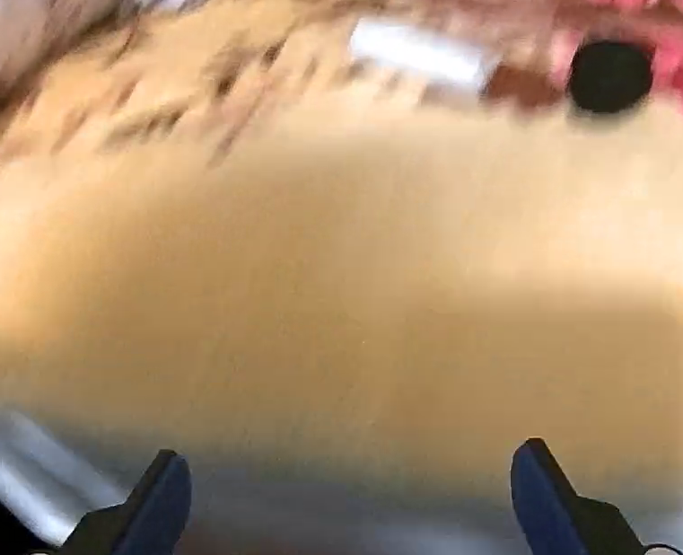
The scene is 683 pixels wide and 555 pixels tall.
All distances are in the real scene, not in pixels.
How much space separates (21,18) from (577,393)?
616 millimetres

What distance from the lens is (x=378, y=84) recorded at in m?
0.38

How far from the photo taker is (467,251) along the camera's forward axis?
0.19 metres

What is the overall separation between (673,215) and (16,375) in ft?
0.94

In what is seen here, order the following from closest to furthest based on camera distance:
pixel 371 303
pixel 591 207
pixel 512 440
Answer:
pixel 512 440
pixel 371 303
pixel 591 207

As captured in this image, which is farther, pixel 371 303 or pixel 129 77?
pixel 129 77

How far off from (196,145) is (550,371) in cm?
25.3

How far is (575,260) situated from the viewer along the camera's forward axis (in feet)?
0.58

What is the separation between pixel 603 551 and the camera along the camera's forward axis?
70 millimetres

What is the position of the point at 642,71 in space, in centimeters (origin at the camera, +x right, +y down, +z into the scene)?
(18.6, -13.2, 29.2)

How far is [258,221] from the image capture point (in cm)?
21.7

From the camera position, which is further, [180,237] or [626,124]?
[626,124]

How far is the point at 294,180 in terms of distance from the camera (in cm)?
23.9

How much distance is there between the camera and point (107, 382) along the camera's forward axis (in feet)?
0.66

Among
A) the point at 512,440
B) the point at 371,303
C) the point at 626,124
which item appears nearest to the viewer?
the point at 512,440

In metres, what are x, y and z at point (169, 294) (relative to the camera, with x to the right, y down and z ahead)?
(-0.064, 0.006, 0.199)

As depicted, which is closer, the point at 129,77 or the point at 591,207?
the point at 591,207

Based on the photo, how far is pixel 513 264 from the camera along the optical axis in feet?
0.59

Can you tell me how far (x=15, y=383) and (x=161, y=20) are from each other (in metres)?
0.58

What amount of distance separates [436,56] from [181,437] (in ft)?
0.95

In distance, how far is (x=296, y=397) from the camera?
6.88 inches

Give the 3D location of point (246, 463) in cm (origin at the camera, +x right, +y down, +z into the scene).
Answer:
(-3.5, 6.8, 19.4)

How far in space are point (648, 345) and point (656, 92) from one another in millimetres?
270
